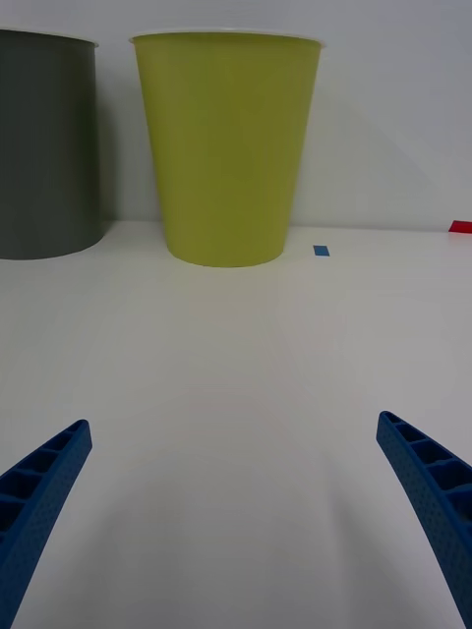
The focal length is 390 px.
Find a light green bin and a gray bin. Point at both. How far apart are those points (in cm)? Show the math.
Light green bin: pixel (227, 148), depth ~ 38.4 cm
Gray bin: pixel (44, 148), depth ~ 41.8 cm
Difference in the image plane ~ 20.1 cm
Depth difference = 41.8 - 38.4 = 3.4 cm
Total distance = sqrt(difference in the image plane**2 + depth difference**2) = sqrt(20.1**2 + 3.4**2) = 20.4 cm
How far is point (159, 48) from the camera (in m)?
0.344
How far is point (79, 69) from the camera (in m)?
0.413
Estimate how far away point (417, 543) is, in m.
0.183
